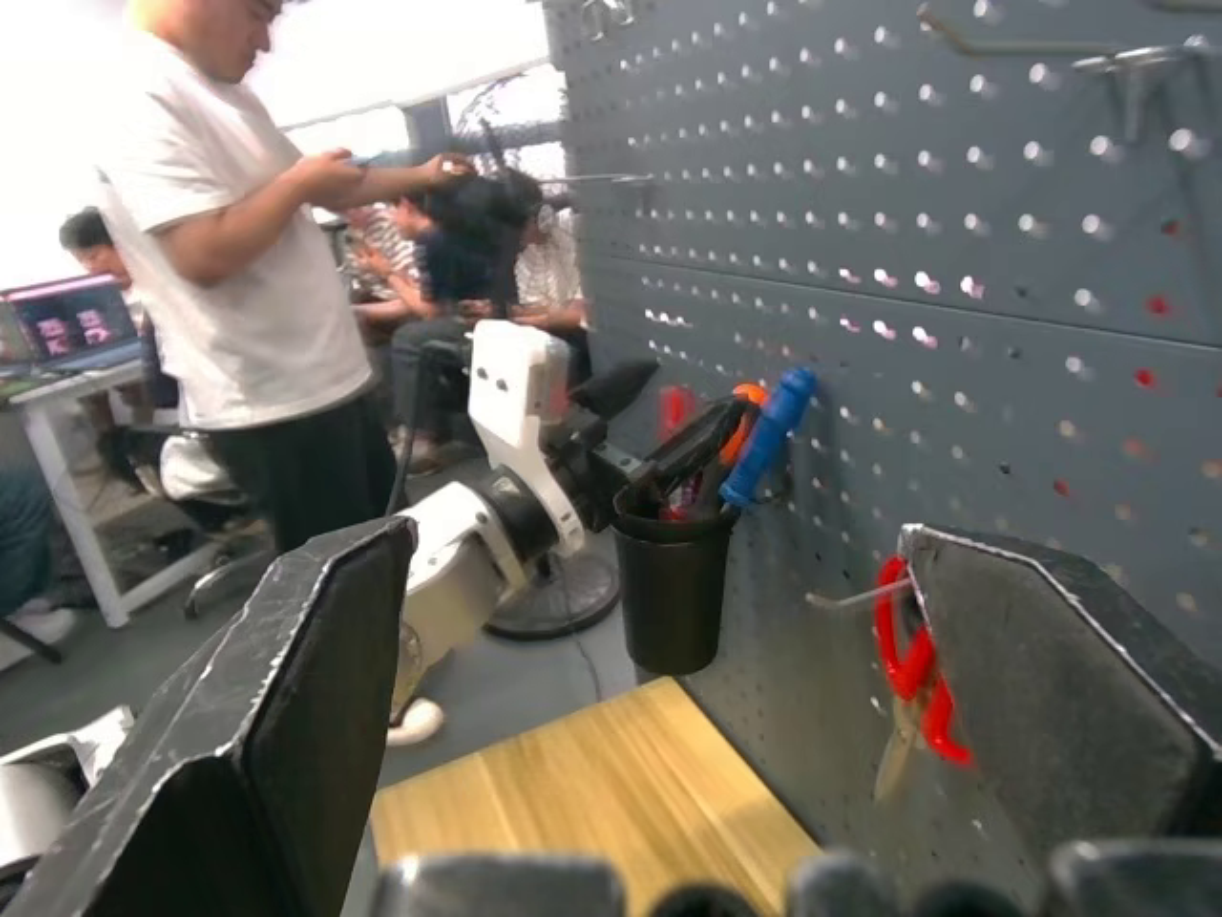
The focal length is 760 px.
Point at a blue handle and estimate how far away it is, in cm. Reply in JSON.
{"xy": [787, 405], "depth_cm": 40.4}
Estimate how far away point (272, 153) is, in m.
1.108
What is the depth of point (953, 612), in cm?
9.4
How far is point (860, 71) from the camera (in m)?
0.319
